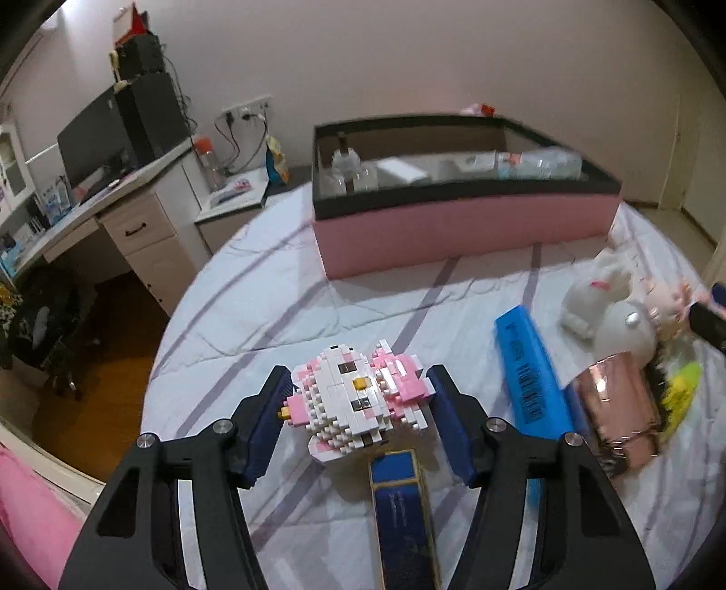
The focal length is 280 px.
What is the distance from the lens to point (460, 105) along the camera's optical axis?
103.9 centimetres

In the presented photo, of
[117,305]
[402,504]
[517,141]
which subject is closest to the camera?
[402,504]

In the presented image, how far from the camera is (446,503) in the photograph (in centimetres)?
8.8

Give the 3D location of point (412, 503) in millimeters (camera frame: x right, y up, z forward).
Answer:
(21, -75, 81)

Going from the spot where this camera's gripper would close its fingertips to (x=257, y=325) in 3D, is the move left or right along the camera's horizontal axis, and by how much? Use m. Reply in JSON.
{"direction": "left", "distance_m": 0.061}

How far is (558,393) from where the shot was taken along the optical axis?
0.09 m

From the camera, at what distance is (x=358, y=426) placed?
86 millimetres

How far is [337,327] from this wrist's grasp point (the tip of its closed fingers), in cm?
3.4

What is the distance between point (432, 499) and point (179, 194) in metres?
1.11

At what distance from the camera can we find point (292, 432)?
0.384 ft

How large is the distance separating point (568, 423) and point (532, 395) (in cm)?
2.3

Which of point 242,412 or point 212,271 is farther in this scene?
point 212,271

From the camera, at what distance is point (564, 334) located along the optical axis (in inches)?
5.16

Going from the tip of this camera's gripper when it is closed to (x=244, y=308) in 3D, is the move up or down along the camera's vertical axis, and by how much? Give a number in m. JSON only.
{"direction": "up", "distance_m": 0.028}

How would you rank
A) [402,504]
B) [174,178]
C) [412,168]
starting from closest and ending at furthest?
[402,504] < [412,168] < [174,178]

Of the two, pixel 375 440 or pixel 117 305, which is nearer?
pixel 375 440

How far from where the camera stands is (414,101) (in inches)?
40.27

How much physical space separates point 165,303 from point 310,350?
3.868 feet

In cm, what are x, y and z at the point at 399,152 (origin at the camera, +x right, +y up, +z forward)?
(5.7, 19.1, 32.6)

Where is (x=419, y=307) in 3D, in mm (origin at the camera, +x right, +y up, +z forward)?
(37, -5, 160)

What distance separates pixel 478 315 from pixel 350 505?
4.73 inches

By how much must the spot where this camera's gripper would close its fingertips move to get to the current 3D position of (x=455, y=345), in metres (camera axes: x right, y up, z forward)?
(0.053, 0.010, 0.009)

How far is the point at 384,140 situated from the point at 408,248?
22.1cm

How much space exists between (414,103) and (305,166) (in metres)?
0.60

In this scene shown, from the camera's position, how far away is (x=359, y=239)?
0.17 metres

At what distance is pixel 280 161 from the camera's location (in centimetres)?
103.8

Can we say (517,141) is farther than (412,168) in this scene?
Yes
